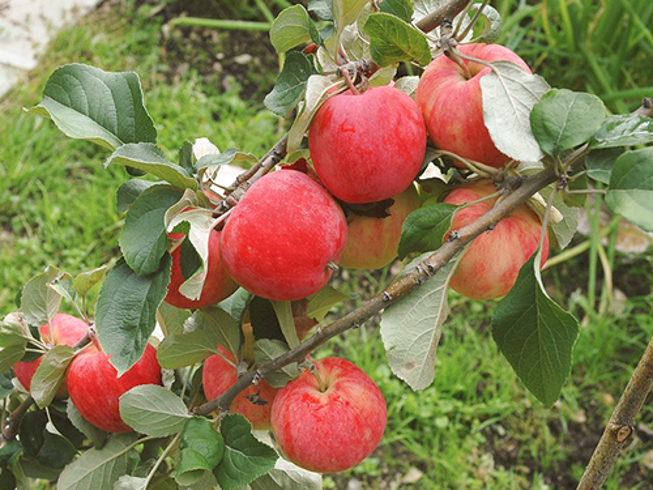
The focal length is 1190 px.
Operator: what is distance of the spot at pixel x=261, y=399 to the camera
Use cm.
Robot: 72.4
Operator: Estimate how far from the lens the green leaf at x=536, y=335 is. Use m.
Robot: 0.640
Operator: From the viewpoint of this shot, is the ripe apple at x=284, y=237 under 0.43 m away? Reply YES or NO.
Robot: NO
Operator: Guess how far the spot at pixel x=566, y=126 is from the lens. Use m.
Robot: 0.619
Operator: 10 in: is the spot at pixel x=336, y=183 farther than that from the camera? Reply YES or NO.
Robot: YES
